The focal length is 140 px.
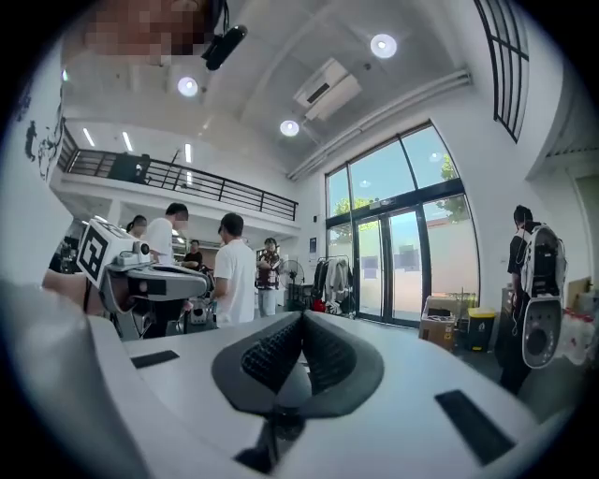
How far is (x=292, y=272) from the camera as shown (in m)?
4.73

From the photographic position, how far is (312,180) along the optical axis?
5111 millimetres

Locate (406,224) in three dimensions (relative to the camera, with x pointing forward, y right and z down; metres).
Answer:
(2.678, 2.268, -0.397)

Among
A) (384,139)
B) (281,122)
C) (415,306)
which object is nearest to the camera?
(415,306)

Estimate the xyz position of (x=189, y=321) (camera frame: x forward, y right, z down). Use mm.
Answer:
(2086, -2185, 1530)

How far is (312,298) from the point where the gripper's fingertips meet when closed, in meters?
4.25

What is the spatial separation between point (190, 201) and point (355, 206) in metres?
4.73

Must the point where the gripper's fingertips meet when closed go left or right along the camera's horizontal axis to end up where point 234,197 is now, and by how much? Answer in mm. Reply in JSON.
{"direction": "left", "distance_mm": 2221}

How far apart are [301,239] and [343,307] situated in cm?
272.1

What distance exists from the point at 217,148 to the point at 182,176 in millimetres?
1554

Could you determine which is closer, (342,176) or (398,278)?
(398,278)

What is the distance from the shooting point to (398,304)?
102.37 inches

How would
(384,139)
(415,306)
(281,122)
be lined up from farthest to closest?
(281,122)
(384,139)
(415,306)

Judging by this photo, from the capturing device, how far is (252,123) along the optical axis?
410.3 cm

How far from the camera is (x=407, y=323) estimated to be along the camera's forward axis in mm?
2339

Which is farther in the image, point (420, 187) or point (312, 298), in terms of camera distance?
point (312, 298)

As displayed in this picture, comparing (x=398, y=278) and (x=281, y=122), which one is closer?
(x=398, y=278)

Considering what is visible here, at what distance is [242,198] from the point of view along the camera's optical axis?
4426 mm

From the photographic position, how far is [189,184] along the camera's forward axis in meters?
3.43

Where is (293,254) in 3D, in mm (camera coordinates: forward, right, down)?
(5406, -359, 493)

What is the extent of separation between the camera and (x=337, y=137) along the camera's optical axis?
3609mm

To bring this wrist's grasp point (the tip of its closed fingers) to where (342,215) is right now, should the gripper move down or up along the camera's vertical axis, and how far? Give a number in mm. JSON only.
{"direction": "up", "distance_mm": 852}

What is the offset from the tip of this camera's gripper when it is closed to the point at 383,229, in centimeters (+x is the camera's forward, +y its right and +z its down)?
(301.4, 193.4, -35.4)

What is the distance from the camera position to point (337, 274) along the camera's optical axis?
3318 millimetres

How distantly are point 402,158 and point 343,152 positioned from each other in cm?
187.1

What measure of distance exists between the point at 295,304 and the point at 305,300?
36.0cm

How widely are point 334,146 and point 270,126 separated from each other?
2515mm
